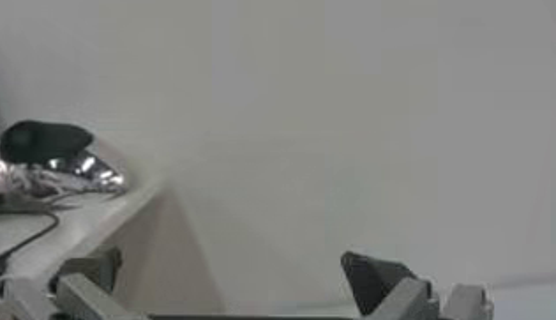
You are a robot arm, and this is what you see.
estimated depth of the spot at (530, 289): 73.8 cm
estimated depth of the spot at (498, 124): 72.0 cm
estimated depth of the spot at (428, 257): 76.5 cm
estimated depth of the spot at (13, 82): 78.9 cm
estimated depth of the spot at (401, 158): 74.2 cm
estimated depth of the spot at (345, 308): 77.8 cm
